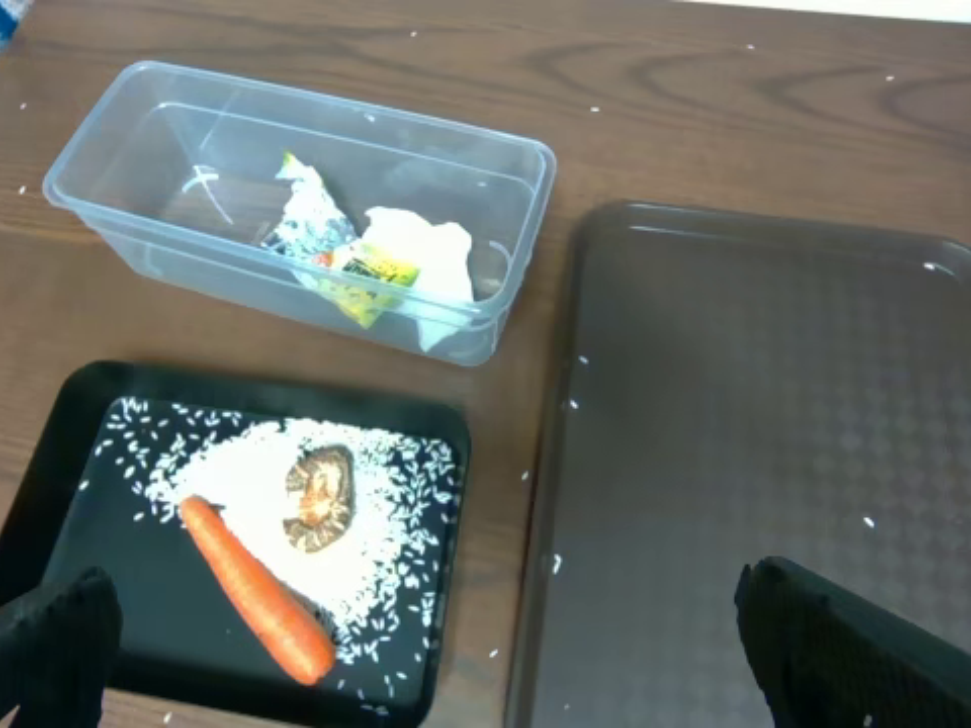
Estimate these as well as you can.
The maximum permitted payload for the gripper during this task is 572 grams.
1. For alignment with the black tray at [124, 456], what lateral step should the arm take in cm?
20.5 left
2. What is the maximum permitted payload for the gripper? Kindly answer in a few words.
572 grams
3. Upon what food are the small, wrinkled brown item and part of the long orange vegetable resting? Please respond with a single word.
Rice
4. Does the golden-brown morsel at [318, 496] lie on the left-hand or right-hand side of the gripper?
left
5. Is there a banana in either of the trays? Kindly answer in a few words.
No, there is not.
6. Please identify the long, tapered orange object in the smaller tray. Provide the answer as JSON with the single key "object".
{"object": "carrot"}
